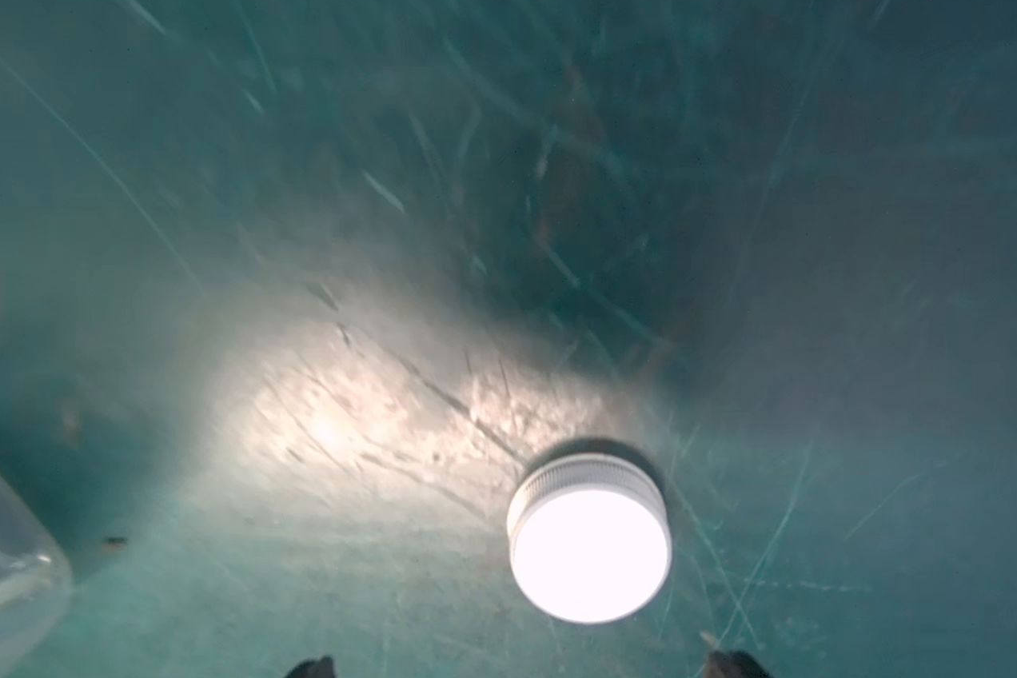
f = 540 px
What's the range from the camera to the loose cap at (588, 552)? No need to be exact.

13 centimetres.

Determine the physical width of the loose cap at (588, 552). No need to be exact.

Close to 4 centimetres.

